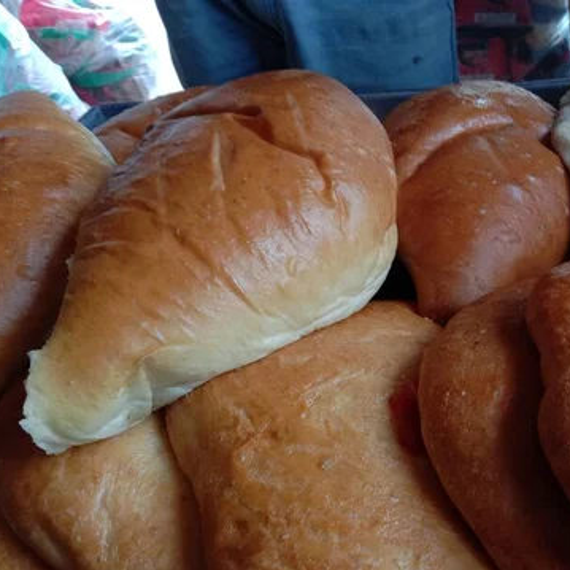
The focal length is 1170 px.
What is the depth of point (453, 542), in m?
0.54
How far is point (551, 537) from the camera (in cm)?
51.4
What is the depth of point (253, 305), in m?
0.56
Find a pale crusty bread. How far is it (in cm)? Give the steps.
Location: (216, 251)
Endpoints: (26, 429), (365, 108)
Apparent size = √((365 − 26)² + (429 − 108)²) = 467 px
True size ≈ 22.8 cm
Distance from the camera = focal length × true size / apparent size = 1170 × 22.8 / 467 = 57.1 cm
